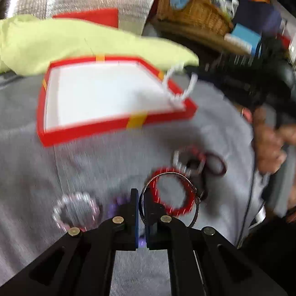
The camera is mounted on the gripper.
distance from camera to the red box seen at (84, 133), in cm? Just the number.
16.4
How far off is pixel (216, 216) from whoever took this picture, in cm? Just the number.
15.5
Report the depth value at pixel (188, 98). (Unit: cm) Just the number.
26.2
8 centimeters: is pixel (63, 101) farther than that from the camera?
Yes
